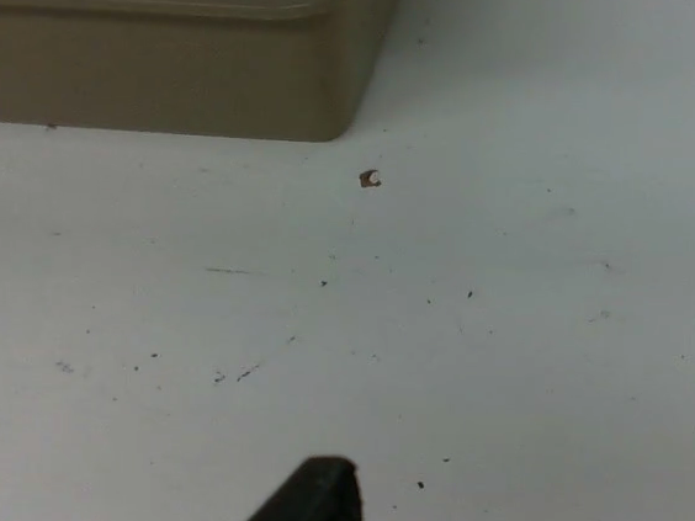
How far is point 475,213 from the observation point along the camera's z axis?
0.416m

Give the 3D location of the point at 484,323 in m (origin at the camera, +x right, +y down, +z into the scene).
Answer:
(0.047, 0.022, 0.380)

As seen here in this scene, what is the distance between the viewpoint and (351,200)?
43.2 centimetres

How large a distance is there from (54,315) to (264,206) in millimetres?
83

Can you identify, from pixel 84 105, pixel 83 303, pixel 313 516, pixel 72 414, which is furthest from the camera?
pixel 84 105

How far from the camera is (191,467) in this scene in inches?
14.31

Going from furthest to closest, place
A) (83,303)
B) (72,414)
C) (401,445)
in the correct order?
(83,303)
(72,414)
(401,445)

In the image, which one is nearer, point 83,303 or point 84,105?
point 83,303

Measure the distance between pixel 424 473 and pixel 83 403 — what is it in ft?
0.388

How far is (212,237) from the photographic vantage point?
0.431 m

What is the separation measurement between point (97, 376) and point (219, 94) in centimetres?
11.4

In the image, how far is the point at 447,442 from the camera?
0.352m

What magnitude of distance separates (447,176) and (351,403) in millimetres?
108

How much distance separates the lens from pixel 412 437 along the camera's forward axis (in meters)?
0.355

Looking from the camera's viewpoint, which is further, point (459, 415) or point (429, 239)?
point (429, 239)

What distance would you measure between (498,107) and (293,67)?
0.308ft

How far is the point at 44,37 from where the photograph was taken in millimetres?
424

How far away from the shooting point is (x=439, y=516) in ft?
1.099

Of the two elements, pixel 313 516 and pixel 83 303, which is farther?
pixel 83 303

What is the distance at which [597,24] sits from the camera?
0.481 m

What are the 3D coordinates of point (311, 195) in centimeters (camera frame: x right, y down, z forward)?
(-1.4, -2.5, 43.7)

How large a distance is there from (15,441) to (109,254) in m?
0.081

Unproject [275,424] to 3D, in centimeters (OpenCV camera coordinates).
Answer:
(-2.3, 5.3, 36.9)
